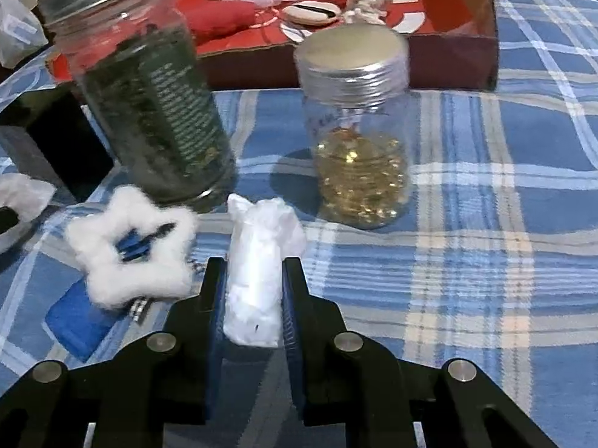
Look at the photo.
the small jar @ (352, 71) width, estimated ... 0.04 m
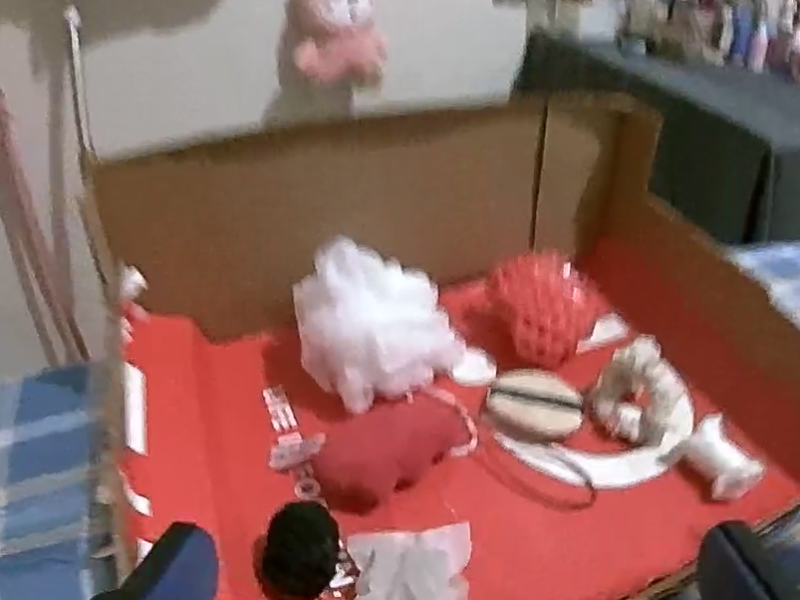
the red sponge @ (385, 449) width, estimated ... 0.04 m
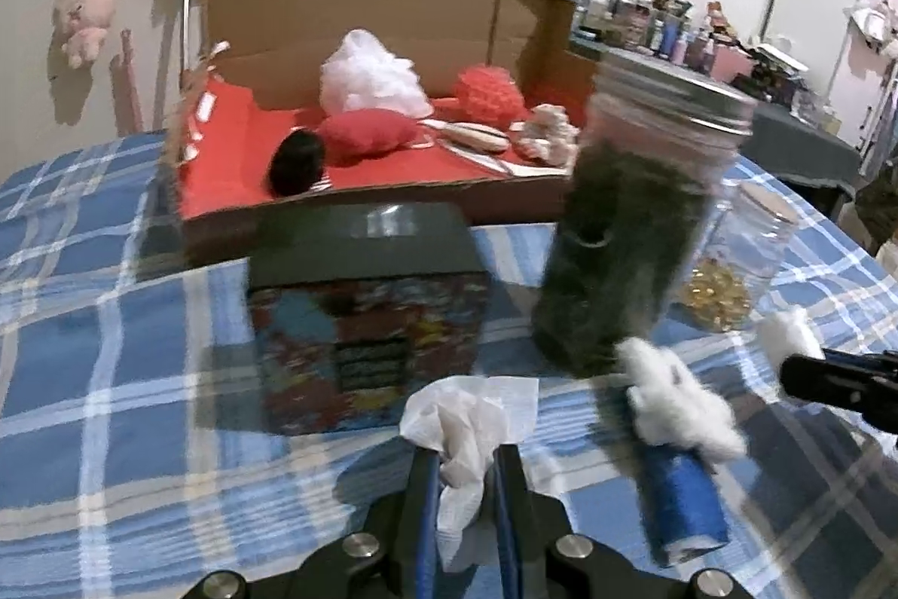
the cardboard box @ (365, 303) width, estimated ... 0.07 m
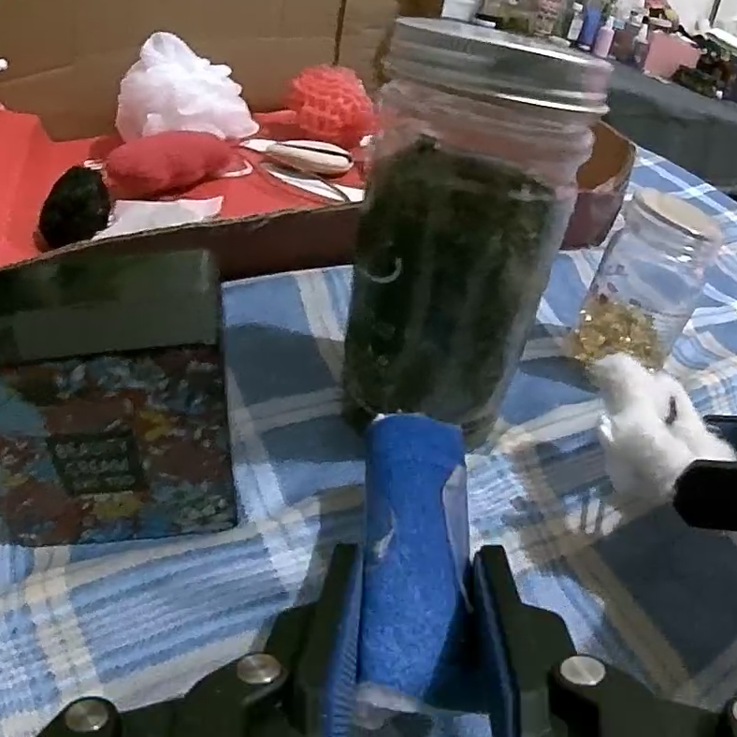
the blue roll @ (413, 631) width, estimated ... 0.02 m
